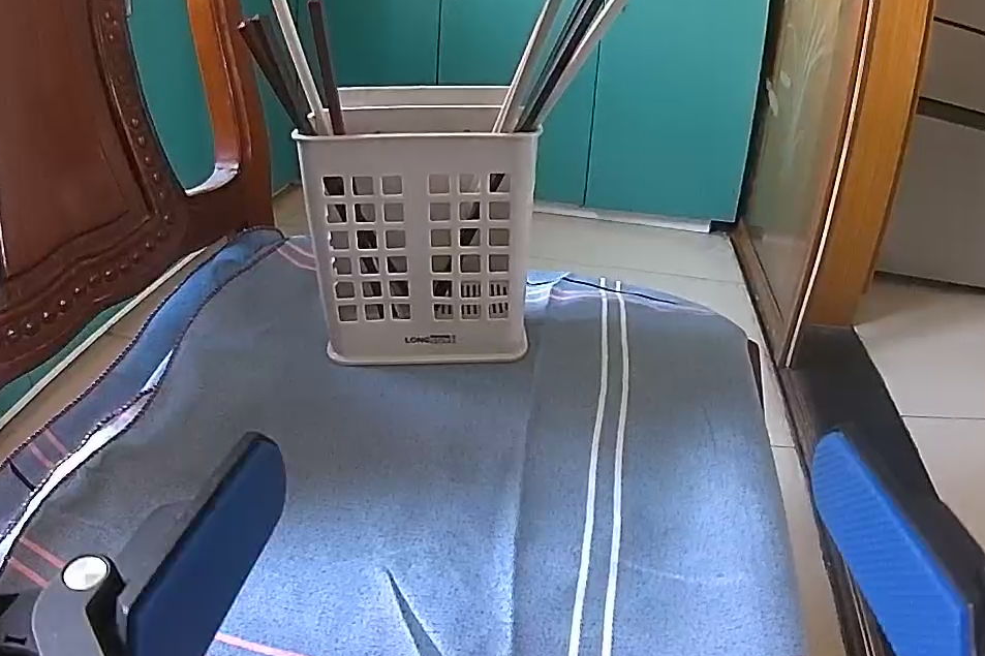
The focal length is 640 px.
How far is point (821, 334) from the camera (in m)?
1.319
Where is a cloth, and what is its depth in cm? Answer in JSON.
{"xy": [508, 650], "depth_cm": 22.5}
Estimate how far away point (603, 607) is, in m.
0.247
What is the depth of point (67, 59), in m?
0.284
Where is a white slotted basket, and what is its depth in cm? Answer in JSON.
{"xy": [421, 207], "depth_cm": 36.9}
